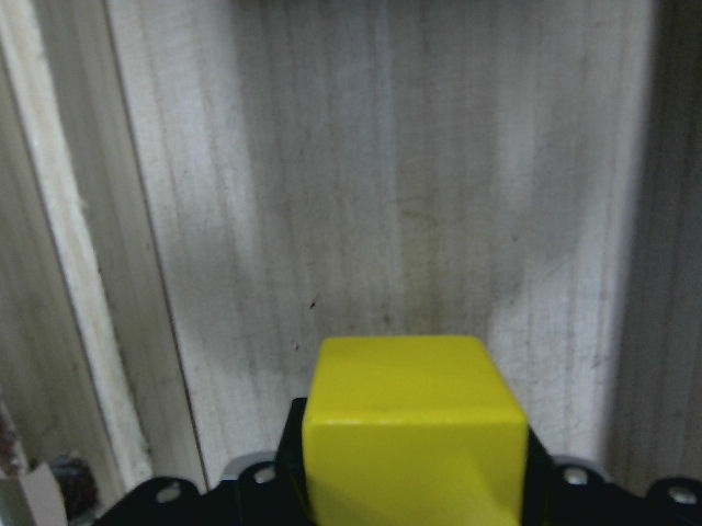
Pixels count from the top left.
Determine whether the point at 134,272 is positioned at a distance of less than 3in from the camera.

no

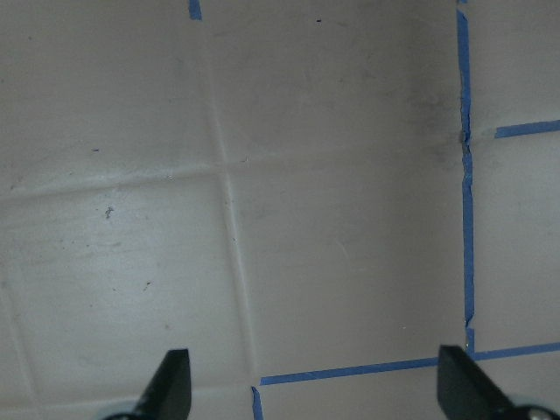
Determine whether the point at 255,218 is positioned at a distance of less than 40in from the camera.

yes

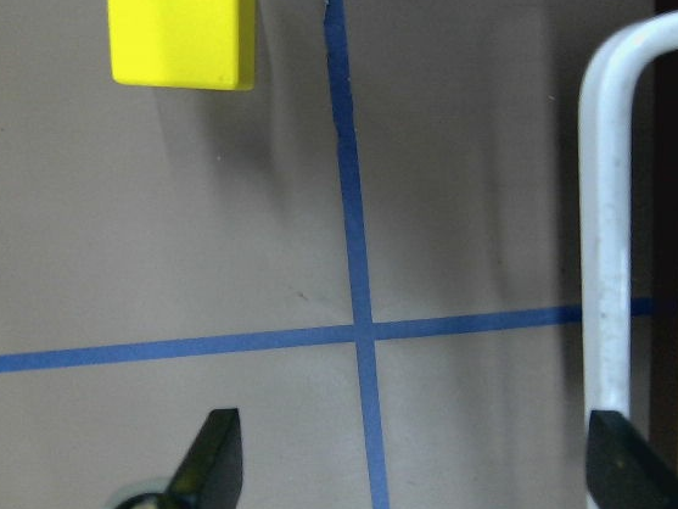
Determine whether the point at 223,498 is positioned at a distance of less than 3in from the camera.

no

